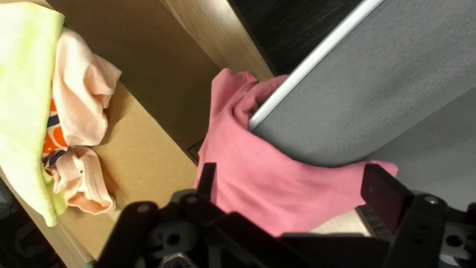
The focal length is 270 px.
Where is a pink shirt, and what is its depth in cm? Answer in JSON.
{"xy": [267, 163], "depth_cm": 19.9}
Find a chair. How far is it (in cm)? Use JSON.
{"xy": [334, 104], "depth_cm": 17.9}
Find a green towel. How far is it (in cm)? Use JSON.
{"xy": [22, 112], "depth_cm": 34.8}
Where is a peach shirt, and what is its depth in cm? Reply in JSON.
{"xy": [80, 96], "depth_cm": 33.0}
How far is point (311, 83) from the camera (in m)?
0.180
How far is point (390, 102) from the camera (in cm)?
17.3
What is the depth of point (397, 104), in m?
0.174
